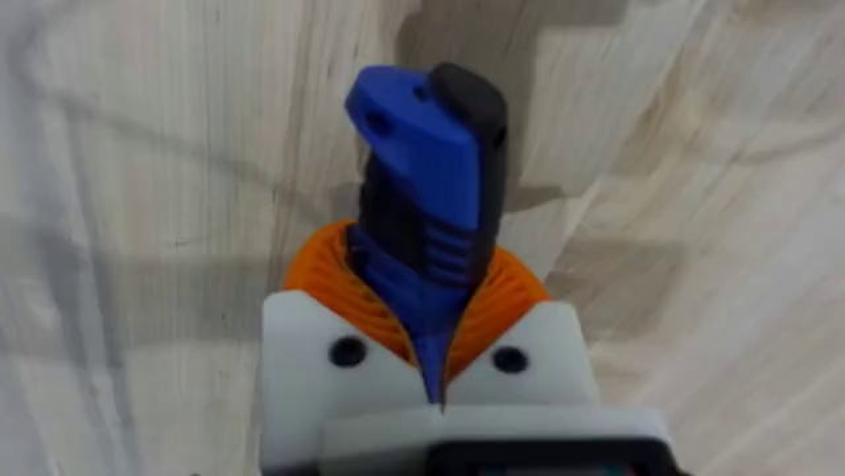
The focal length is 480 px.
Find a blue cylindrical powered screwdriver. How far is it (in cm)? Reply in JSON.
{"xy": [423, 220], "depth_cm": 15.6}
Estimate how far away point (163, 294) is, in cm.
26.4
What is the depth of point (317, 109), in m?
0.199
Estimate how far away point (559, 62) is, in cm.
18.5
